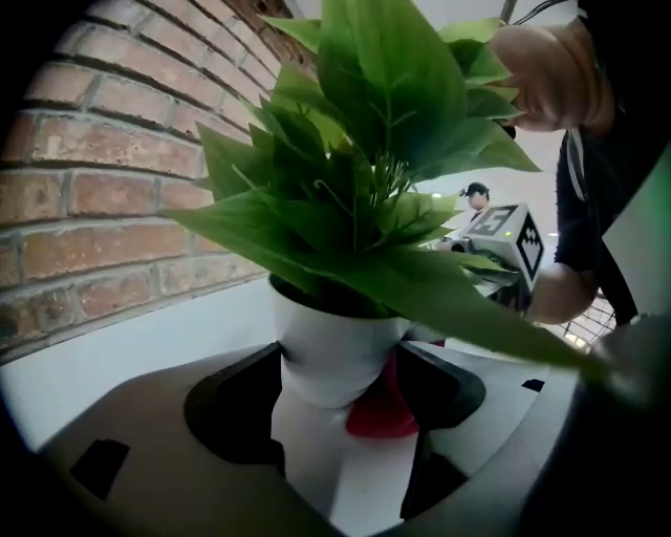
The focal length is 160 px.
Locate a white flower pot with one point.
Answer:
[338,351]

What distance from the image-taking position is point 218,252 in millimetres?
276
